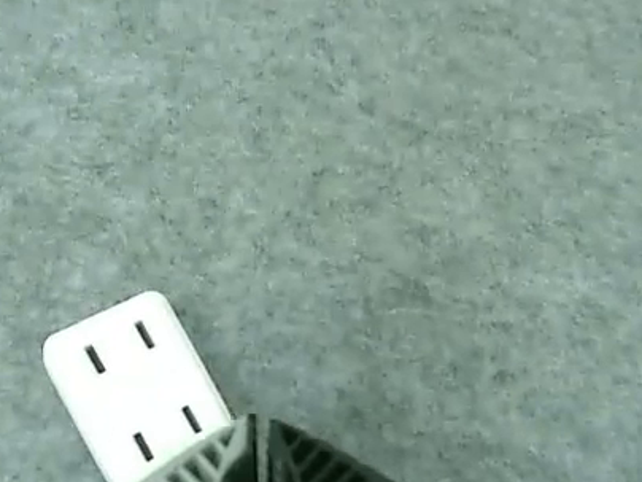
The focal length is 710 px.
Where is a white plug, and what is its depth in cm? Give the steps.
Position in the image: (139, 395)
Edge pixels: (73, 421), (195, 353)
Span in the image = √((195 - 73)² + (421 - 353)²) = 140 px
Physical span ≈ 3.1 cm
Depth = focal length × physical span / span in the image = 710 × 3.1 / 140 = 15.7 cm
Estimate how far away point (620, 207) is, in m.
0.256
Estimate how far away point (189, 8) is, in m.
0.250
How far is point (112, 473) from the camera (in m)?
0.160
